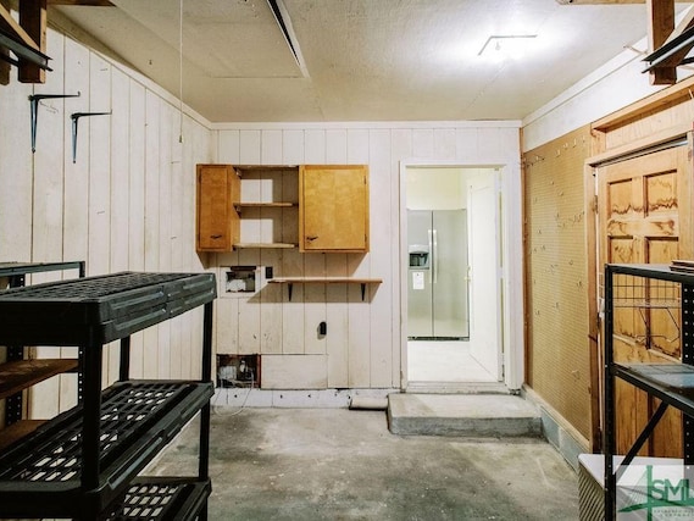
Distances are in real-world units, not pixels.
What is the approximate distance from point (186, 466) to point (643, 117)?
3.53 m

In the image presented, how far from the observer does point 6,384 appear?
1307 millimetres

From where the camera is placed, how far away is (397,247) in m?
3.68

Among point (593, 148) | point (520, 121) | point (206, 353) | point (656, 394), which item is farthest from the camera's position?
point (520, 121)

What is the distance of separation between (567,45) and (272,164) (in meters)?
2.48

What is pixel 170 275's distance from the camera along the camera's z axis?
1450 millimetres

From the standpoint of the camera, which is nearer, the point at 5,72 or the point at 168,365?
the point at 5,72

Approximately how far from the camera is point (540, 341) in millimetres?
3297

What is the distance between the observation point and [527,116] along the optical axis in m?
3.44

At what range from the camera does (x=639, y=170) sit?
2108 mm

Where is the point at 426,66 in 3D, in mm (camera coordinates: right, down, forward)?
(504, -1231, 2504)

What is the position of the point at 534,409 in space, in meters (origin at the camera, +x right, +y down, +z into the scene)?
(1.56, 1.23, 3.24)

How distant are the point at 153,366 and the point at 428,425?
82.3 inches

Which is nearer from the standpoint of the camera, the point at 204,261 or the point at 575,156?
the point at 575,156

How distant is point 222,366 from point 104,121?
235cm

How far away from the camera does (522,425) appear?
313 centimetres

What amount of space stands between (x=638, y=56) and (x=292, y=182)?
2.67 meters

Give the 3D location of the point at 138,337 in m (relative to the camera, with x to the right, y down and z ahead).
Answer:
(-1.32, 0.49, 2.56)

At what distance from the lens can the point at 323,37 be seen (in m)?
2.13

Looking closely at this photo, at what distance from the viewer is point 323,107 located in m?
3.28

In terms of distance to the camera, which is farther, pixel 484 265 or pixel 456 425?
pixel 484 265

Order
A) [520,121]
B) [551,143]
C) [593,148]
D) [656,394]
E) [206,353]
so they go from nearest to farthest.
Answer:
[656,394], [206,353], [593,148], [551,143], [520,121]

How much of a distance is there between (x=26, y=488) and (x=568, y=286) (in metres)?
3.01
